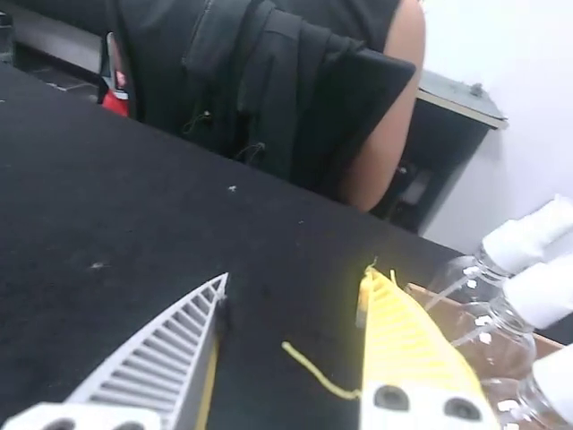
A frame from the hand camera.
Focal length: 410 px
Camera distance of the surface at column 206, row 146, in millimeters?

549 mm

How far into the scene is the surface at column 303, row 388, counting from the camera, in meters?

0.247 m

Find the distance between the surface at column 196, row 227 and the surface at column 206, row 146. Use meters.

0.231 m

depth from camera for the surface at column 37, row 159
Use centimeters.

35.5 cm

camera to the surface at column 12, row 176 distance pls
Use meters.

0.327 m

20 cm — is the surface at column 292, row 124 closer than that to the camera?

no

